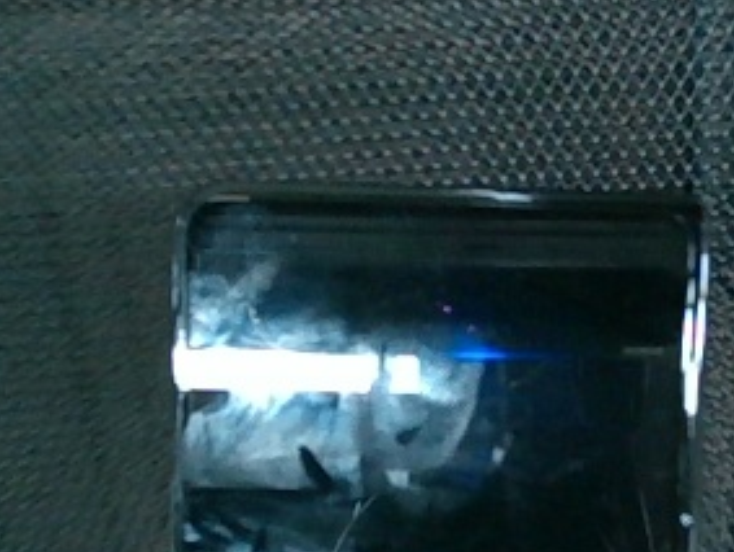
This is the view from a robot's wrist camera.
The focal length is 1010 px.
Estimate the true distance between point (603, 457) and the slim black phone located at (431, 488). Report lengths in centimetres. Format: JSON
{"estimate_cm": 2.4}

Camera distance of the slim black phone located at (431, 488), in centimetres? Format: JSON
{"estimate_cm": 13.7}

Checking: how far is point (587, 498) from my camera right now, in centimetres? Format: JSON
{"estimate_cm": 13.4}

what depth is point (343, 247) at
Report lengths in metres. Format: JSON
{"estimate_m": 0.137}

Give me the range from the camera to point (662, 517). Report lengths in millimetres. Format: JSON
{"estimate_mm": 132}

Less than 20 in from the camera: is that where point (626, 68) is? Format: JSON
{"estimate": true}

